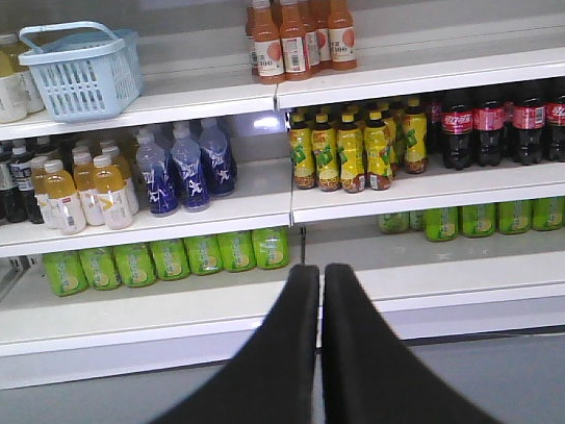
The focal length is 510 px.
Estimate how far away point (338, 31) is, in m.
1.120
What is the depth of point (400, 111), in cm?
136.1
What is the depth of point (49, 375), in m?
1.288
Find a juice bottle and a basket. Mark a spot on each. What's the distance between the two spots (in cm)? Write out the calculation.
Juice bottle: pixel (339, 20), depth ~ 111.4 cm
Basket: pixel (87, 77), depth ~ 109.6 cm
Difference across the image ~ 54.7 cm
Depth difference = 111.4 - 109.6 = 1.8 cm
Straight-line distance = sqrt(difference across the image**2 + depth difference**2) = sqrt(54.7**2 + 1.8**2) = 54.7 cm
